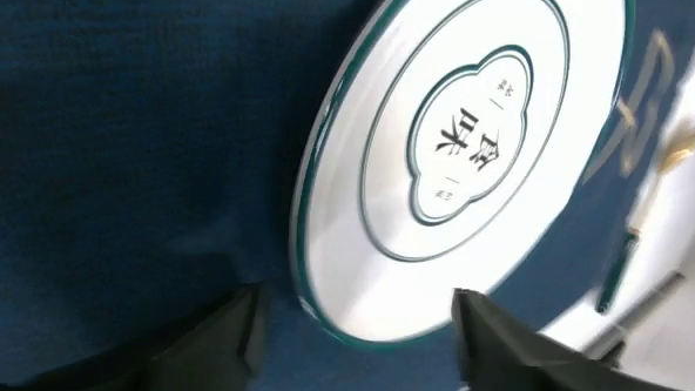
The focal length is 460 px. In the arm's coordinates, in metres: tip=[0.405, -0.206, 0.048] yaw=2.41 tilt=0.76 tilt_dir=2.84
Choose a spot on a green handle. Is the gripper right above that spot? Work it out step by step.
Green handle: at (612, 283)
Going straight down, the gripper lands at: (318, 266)
Error right in the picture: about 0.321 m
Error up in the picture: about -0.173 m
Picture right, in the arm's axes = (cos(yaw), sin(yaw)) = (cos(2.41), sin(2.41)) = (-0.744, 0.668)
Picture up, in the arm's axes = (-sin(yaw), cos(yaw)) = (-0.668, -0.744)
Move = error right * picture right + error up * picture up = 0.321 * (-0.744, 0.668) + (-0.173) * (-0.668, -0.744) = (-0.123, 0.343) m
Target = tip + move = (0.405, -0.206) + (-0.123, 0.343) = (0.282, 0.137) m
Length of the move = sqrt((-0.123)^2 + 0.343^2) = 0.364 m
Lined up (within 0.02 m)? 0.364 >= 0.02, so no
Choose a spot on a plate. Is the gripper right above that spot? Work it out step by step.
Plate: at (467, 103)
Going straight down, the gripper lands at: (318, 266)
Error right in the picture: about 0.073 m
Error up in the picture: about 0.044 m
Picture right, in the arm's axes = (cos(yaw), sin(yaw)) = (cos(2.41), sin(2.41)) = (-0.744, 0.668)
Picture up, in the arm's axes = (-sin(yaw), cos(yaw)) = (-0.668, -0.744)
Move = error right * picture right + error up * picture up = 0.073 * (-0.744, 0.668) + 0.044 * (-0.668, -0.744) = (-0.084, 0.016) m
Target = tip + move = (0.405, -0.206) + (-0.084, 0.016) = (0.321, -0.190) m
Length of the move = sqrt((-0.084)^2 + 0.016^2) = 0.086 m
Lined up (within 0.02 m)? 0.086 >= 0.02, so no
